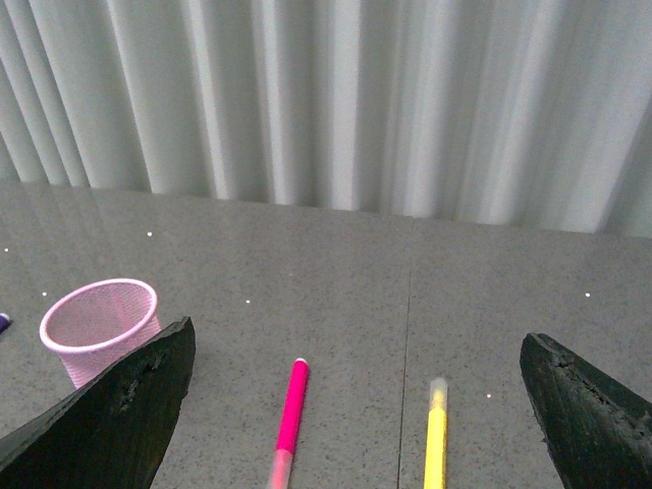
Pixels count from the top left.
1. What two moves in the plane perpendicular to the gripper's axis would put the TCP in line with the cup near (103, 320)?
8.3 in left, then 6.7 in down
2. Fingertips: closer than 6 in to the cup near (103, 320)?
no
